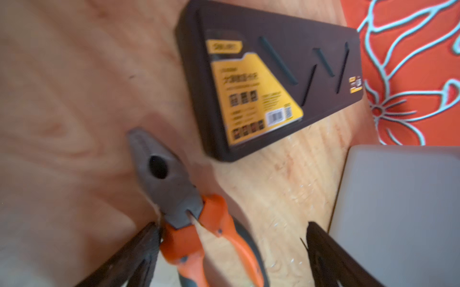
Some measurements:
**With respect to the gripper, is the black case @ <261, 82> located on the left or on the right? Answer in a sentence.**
For alignment with the black case @ <261, 82>, the direction of travel is right.

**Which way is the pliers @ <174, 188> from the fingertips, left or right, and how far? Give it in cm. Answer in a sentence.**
The left/right displacement of the pliers @ <174, 188> relative to the tool tip is 3.2 centimetres left.

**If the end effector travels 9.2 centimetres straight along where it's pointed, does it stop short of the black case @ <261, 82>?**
no

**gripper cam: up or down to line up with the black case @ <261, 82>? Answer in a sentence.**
Seen from the hand camera, aiming at the black case @ <261, 82> calls for a shift up.

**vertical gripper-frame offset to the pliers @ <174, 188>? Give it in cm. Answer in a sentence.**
Relative to where the jaws point in the wrist view, the pliers @ <174, 188> are 2.6 centimetres up.

